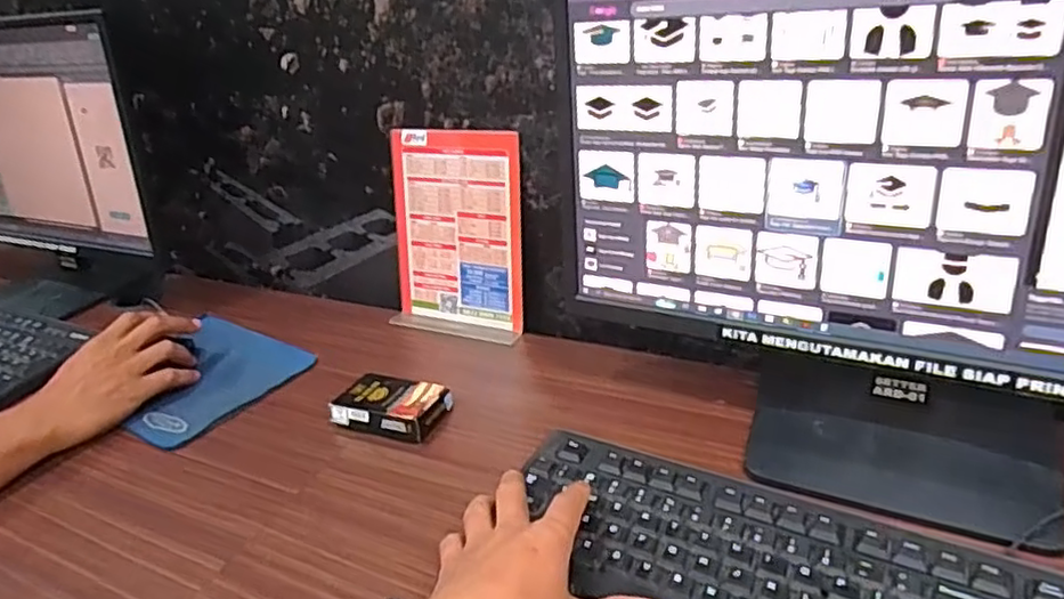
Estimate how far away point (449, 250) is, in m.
0.725
